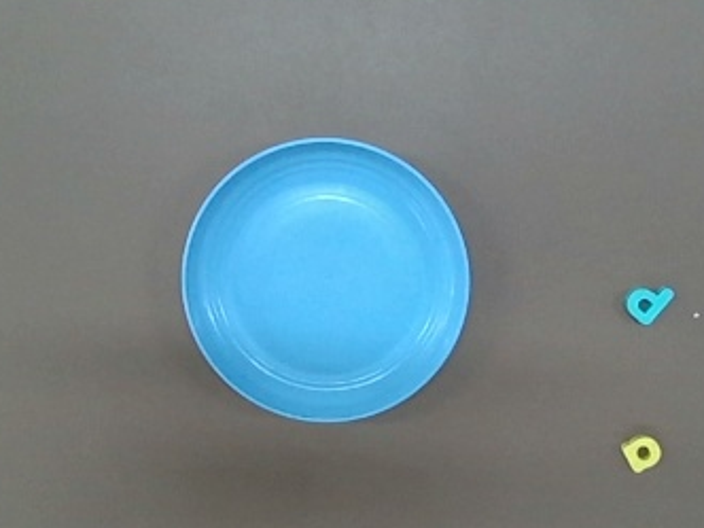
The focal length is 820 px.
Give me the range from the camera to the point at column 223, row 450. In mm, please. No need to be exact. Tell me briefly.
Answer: 604 mm, roughly.
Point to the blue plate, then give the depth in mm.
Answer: column 325, row 278, 582 mm
